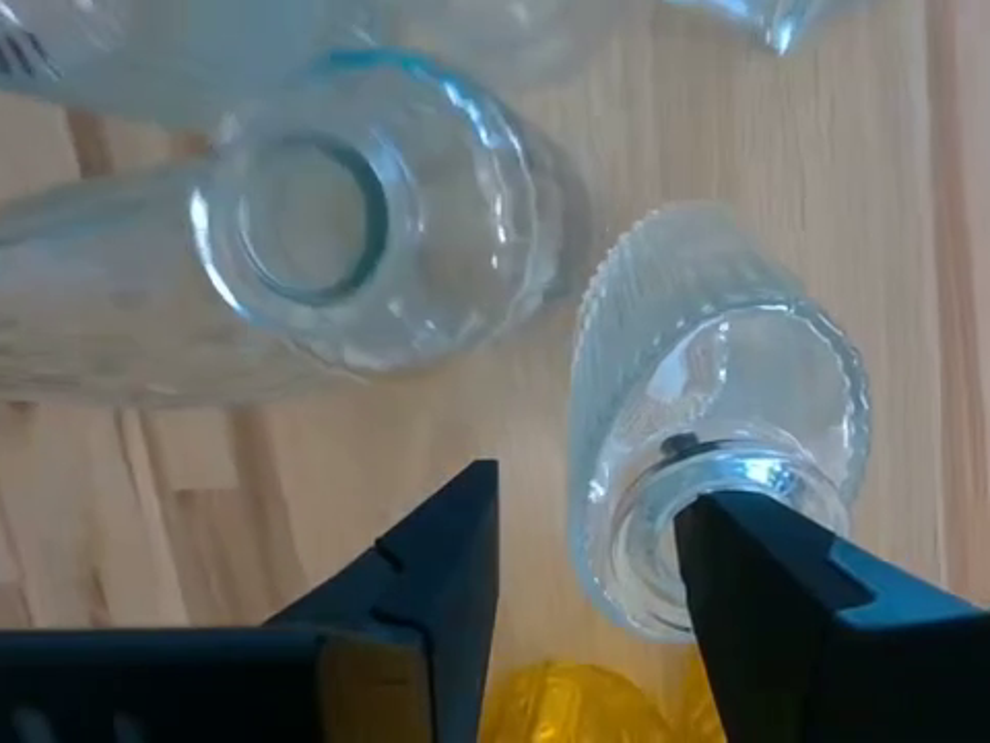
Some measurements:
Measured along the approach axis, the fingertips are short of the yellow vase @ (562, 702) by 2 in.
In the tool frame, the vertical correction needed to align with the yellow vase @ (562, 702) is 4 in down.
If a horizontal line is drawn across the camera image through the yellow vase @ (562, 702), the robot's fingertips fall above it.
